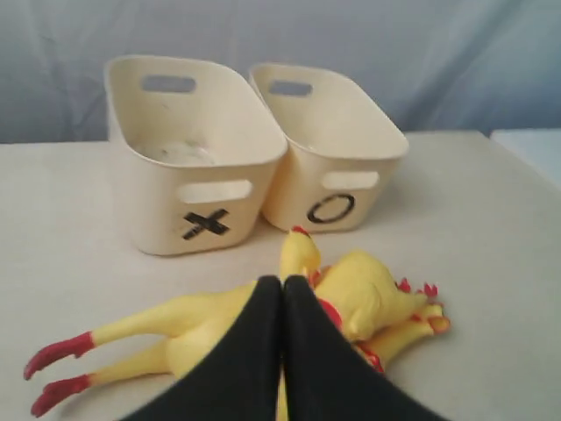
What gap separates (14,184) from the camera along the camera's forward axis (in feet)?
1.74

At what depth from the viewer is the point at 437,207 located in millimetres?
731

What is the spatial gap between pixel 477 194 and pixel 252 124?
0.47m

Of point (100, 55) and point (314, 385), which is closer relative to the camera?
point (314, 385)

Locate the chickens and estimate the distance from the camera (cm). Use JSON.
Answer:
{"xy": [372, 290], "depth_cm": 38.7}

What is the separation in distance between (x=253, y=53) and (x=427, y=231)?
43.7 cm

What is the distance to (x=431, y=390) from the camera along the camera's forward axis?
1.475ft

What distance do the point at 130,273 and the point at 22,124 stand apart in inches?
17.26

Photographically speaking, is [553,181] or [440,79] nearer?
[553,181]

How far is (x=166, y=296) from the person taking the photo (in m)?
0.46

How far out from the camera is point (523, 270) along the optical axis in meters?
0.65

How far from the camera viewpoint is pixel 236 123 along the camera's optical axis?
603mm

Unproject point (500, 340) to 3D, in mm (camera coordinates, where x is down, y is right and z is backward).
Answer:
(181, 267, -527)

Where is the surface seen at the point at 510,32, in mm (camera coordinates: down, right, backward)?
(-362, 529, -997)

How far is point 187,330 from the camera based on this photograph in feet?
1.13

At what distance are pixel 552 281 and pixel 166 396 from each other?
28.59 inches

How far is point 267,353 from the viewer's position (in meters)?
0.08

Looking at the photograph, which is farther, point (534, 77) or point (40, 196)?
point (534, 77)
